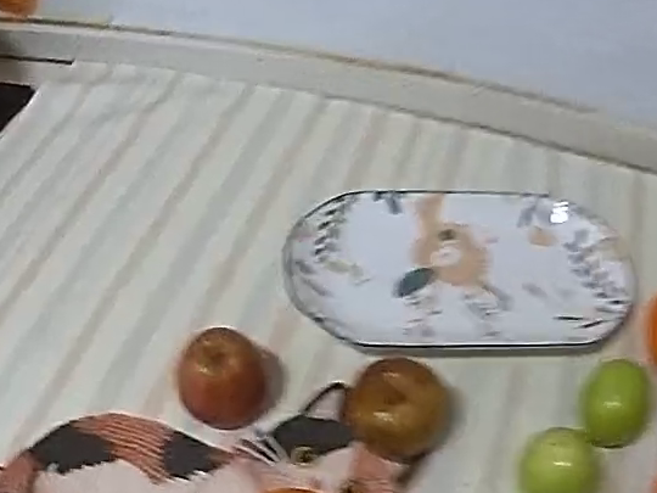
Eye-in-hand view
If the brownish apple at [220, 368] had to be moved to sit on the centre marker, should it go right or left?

Right.

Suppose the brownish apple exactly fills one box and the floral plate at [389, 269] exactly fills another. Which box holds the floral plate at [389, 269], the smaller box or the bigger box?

The bigger box.

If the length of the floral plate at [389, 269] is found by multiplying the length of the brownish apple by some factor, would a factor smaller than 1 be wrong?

Yes.

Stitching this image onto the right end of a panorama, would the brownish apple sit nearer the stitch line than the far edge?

Yes.

